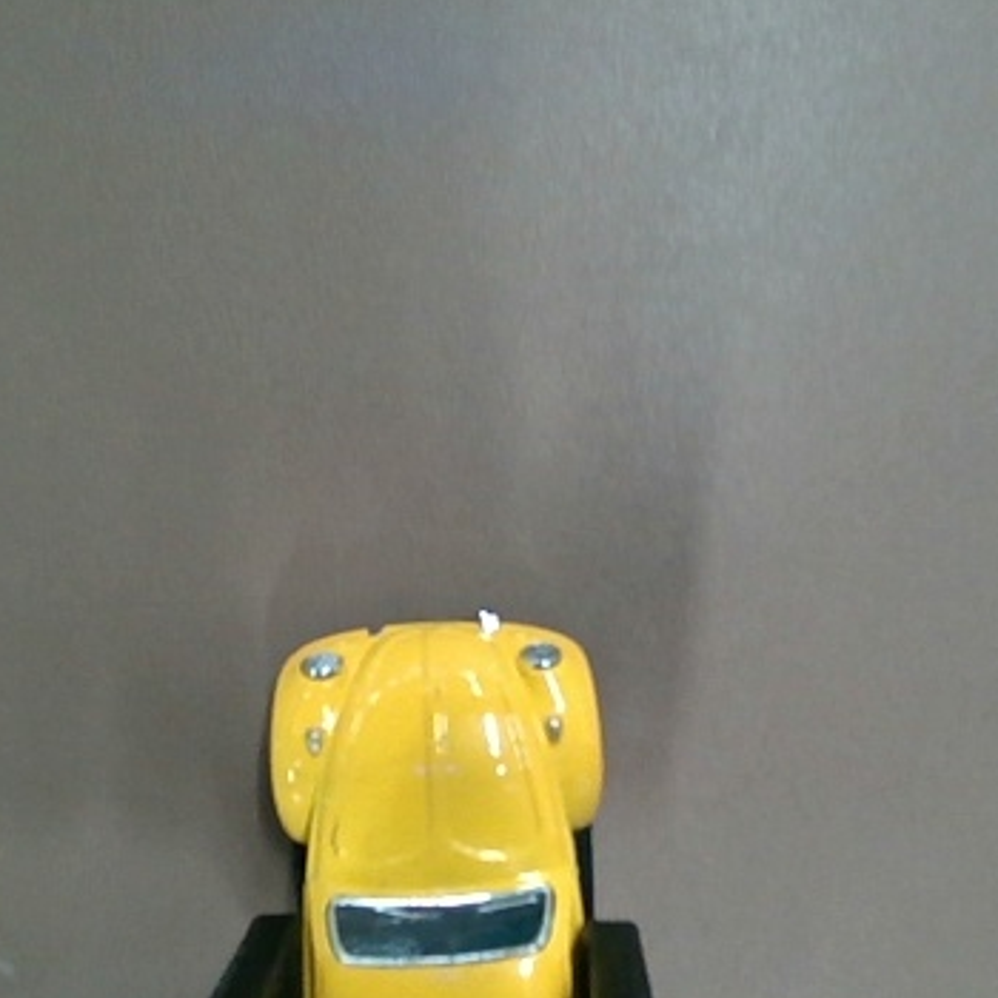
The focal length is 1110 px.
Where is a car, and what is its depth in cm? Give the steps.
Location: (434, 950)
Edge pixels: (303, 938), (580, 938)
Size in pixels = 580 - 303 = 277 px
Physical size ≈ 3.6 cm
Depth = focal length * physical size / size in pixels = 1110 * 3.6 / 277 = 14.4 cm
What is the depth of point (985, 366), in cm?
17.4
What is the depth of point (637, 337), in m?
0.170
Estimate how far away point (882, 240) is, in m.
0.172
